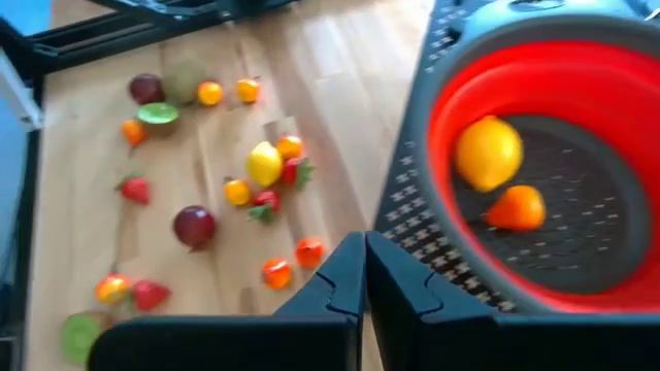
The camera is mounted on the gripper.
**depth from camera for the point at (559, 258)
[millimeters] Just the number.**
224

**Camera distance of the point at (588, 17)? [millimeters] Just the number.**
207

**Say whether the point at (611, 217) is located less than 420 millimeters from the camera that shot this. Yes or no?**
Yes

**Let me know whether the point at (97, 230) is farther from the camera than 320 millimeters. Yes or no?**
Yes

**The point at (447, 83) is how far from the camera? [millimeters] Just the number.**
207

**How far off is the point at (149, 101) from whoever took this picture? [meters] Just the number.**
0.457

